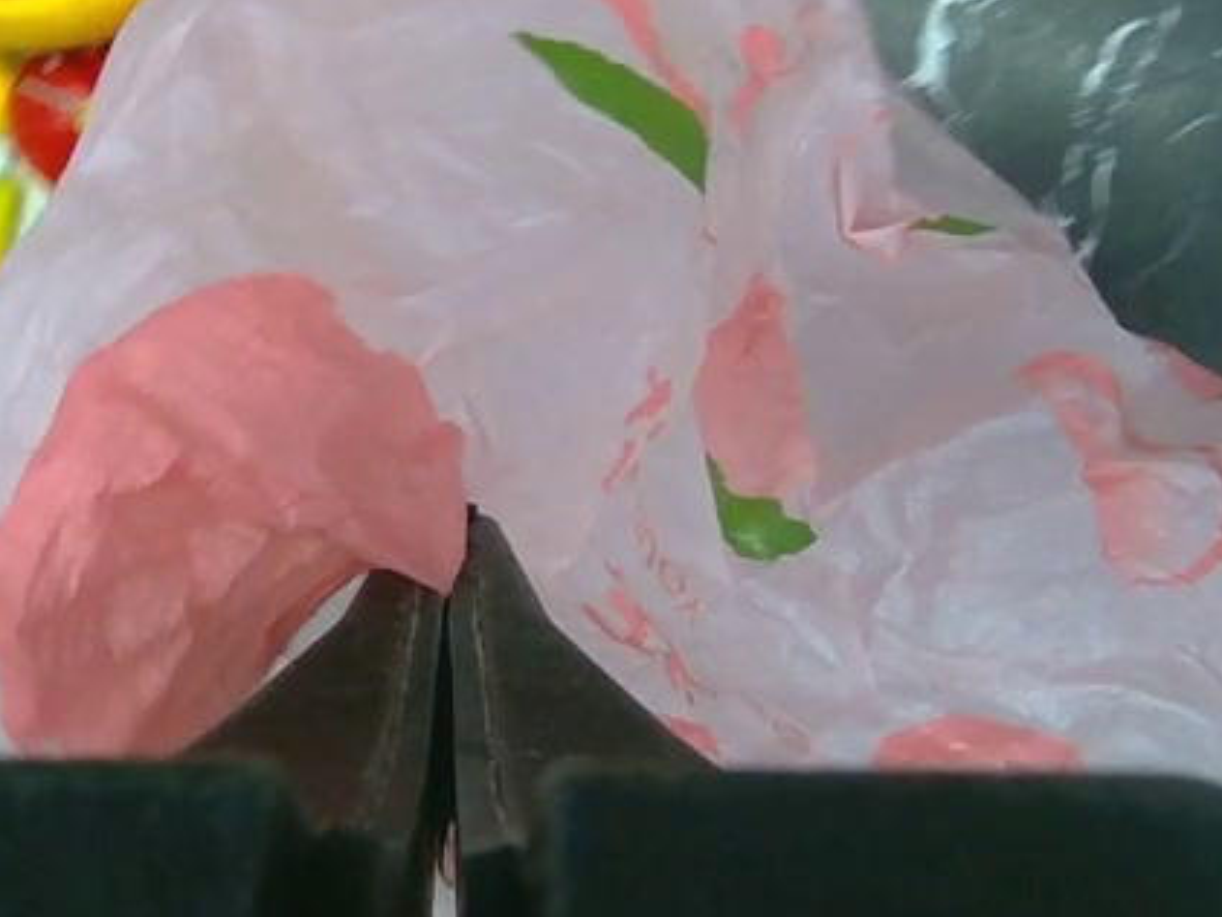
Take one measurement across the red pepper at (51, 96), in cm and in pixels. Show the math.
Real span ≈ 3.7 cm
Opposite edges: (29, 160), (67, 51)
Span in pixels = √((67 - 29)² + (160 - 51)²) = 115 px
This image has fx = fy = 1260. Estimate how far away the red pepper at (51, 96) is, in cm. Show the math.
Depth = focal length × real span / span in pixels = 1260 × 3.7 / 115 = 40.5 cm
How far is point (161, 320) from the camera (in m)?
0.125
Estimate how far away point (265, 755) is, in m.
0.080
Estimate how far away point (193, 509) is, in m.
0.122
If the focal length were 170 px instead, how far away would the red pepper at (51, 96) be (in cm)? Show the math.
Depth = focal length × real span / span in pixels = 170 × 3.7 / 115 = 5.5 cm
